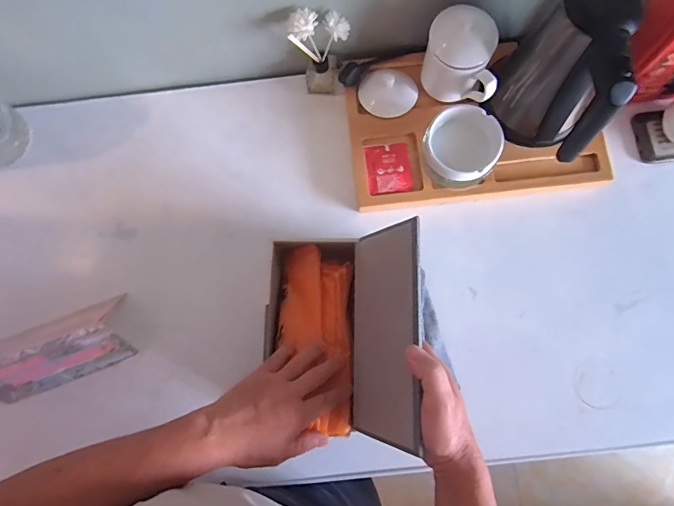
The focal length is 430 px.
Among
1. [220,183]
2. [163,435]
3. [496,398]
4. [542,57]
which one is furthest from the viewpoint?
[220,183]

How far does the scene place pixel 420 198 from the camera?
61.8 centimetres

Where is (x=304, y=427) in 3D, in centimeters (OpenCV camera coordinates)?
(-3.6, 19.6, 47.8)

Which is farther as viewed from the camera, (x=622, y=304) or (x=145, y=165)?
(x=145, y=165)

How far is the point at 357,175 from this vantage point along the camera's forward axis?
630mm

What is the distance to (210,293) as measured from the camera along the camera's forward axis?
2.081 ft

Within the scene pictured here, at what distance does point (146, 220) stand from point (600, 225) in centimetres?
68.3

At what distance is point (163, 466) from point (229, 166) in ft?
1.422

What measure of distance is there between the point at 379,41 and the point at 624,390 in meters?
0.606

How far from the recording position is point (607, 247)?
62.8 cm

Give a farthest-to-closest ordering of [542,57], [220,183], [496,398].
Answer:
[220,183] > [496,398] > [542,57]

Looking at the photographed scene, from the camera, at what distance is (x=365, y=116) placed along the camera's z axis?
646 mm

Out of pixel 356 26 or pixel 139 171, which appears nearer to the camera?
pixel 356 26

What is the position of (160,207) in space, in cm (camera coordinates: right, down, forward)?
(-27.4, -7.1, 65.8)

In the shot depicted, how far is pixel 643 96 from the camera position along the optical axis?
632 millimetres

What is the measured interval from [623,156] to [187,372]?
73.3 centimetres

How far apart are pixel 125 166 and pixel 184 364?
1.060 ft

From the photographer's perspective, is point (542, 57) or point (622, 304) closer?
point (542, 57)

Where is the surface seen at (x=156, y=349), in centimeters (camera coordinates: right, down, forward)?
(-25.8, 13.8, 60.8)

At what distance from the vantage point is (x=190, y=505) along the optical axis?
0.349 metres

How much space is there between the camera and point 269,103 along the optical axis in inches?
27.05

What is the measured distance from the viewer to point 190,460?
15.94 inches

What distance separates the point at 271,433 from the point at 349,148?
41.4cm
